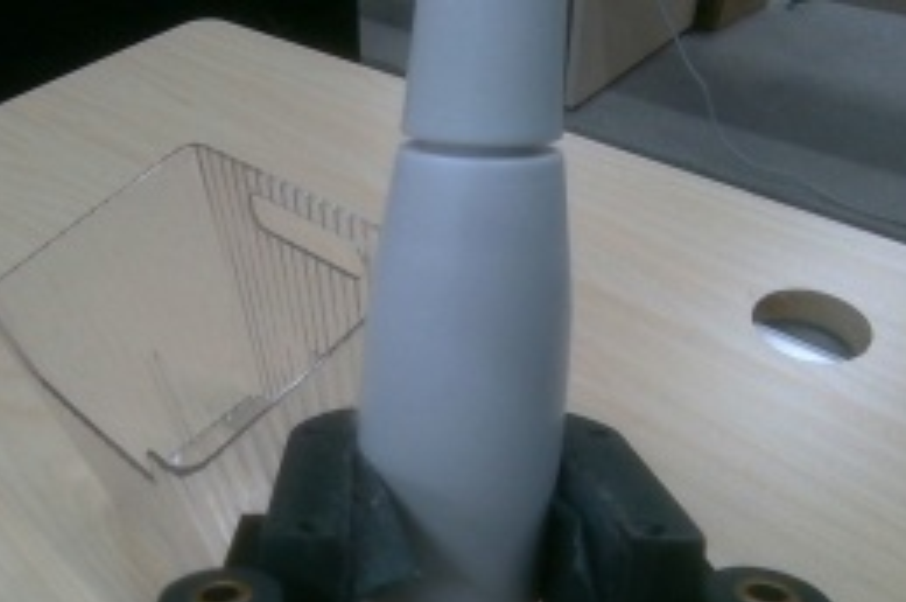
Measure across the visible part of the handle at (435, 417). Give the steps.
Physical span ≈ 2.3 cm
Edge pixels: (362, 412), (561, 427)
Apparent span = sqrt((561 - 362)^2 + (427 - 412)^2) = 200 px
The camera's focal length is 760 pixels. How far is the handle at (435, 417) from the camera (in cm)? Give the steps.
Depth = focal length * physical span / apparent span = 760 * 2.3 / 200 = 8.7 cm
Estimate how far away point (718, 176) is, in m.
1.491
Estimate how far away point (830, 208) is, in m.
1.398
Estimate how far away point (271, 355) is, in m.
0.303
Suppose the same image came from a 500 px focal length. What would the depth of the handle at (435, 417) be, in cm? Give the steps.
Depth = focal length * physical span / apparent span = 500 * 2.3 / 200 = 5.8 cm
